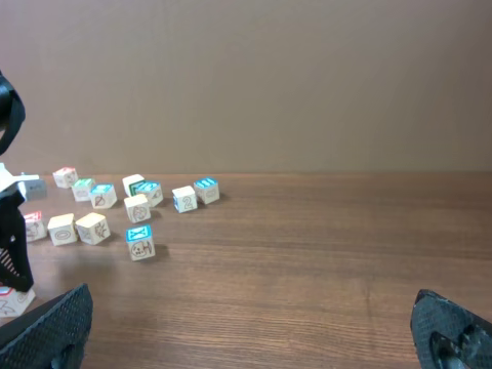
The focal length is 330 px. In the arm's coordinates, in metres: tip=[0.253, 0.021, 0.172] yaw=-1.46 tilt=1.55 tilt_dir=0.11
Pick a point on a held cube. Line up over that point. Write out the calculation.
Held cube: at (6, 300)
Going straight down, the gripper lands: below the picture
Gap right in the picture ≈ -0.258 m
Gap up in the picture ≈ 0.178 m
Picture right, in the arm's axes = (cos(yaw), sin(yaw)) = (cos(-1.46), sin(-1.46)) = (0.111, -0.994)
Picture up, in the arm's axes = (-sin(yaw), cos(yaw)) = (0.994, 0.111)
Move = gap right × picture right + gap up × picture up = -0.258 × (0.111, -0.994) + 0.178 × (0.994, 0.111) = (0.148, 0.276) m
New position = tip + move = (0.253, 0.021) + (0.148, 0.276) = (0.401, 0.297) m
Distance to move = √(0.148² + 0.276²) = 0.313 m
Lined up to begin with (within 0.02 m)? 0.313 ≥ 0.02, so no
